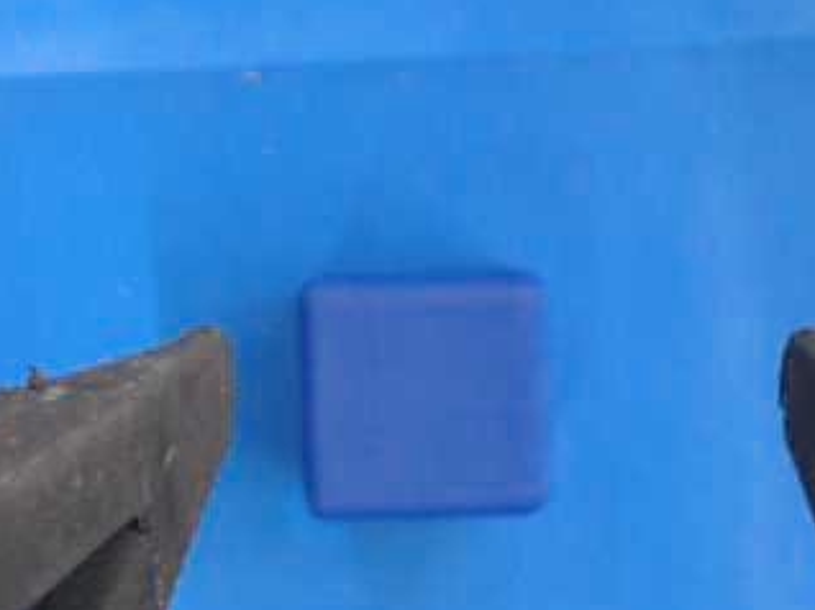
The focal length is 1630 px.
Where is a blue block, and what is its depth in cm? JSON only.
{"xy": [424, 390], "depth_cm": 26.6}
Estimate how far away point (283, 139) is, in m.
0.30
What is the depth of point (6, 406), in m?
0.13
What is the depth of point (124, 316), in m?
0.30
